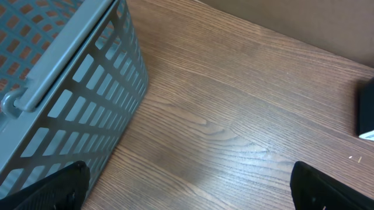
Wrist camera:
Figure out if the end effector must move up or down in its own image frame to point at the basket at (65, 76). up
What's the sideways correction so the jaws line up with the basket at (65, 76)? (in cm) 8.6 left
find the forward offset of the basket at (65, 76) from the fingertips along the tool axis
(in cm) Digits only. 5.7
